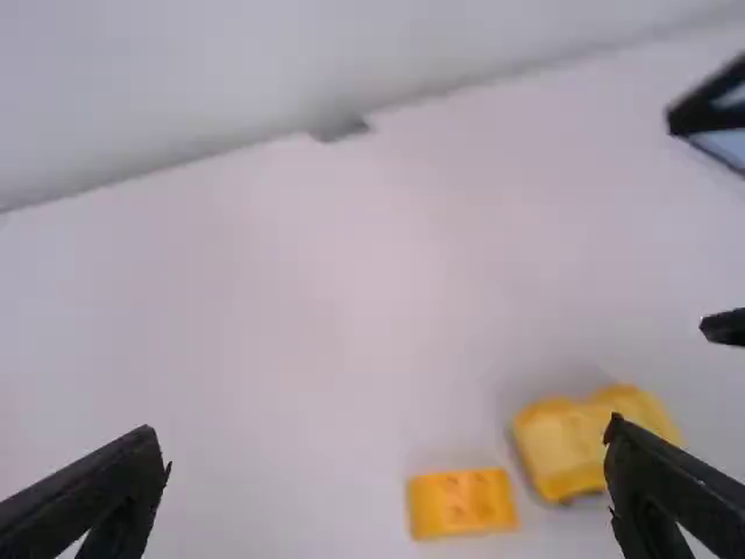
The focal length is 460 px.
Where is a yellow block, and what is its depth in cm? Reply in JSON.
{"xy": [469, 501], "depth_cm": 25.5}
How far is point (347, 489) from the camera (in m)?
0.28
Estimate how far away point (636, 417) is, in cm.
26.7
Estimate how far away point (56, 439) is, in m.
0.29
